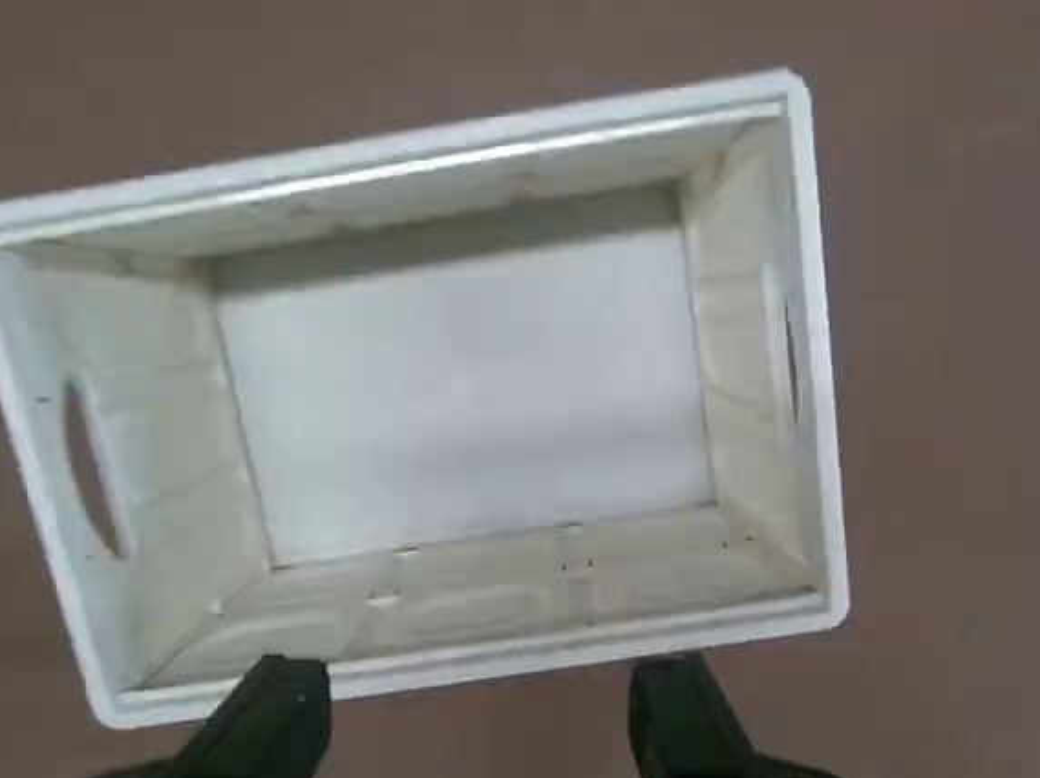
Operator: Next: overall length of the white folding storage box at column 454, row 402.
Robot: 41.7 centimetres
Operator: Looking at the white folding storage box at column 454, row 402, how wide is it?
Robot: 27.9 centimetres
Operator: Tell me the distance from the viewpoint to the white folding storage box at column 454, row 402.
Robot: 54.5 centimetres
